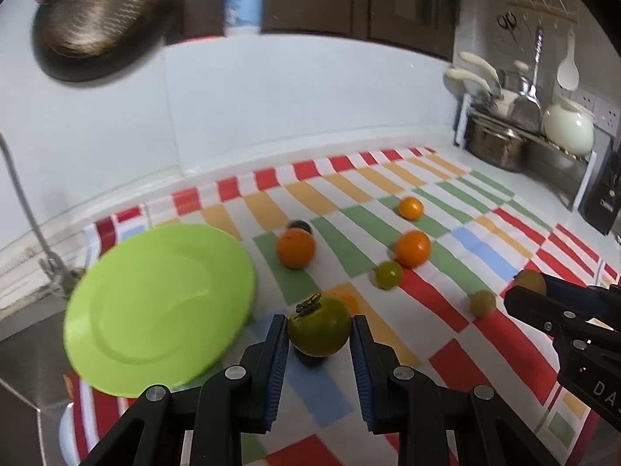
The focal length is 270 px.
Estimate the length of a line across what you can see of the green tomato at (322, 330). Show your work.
Real size ~ 2.8 cm
Edge pixels: (304, 299), (335, 352)
Size in pixels = sqrt((335 - 304)**2 + (352 - 299)**2) = 61 px
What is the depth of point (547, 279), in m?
0.13
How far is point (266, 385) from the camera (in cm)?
7.3
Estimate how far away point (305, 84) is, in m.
0.39
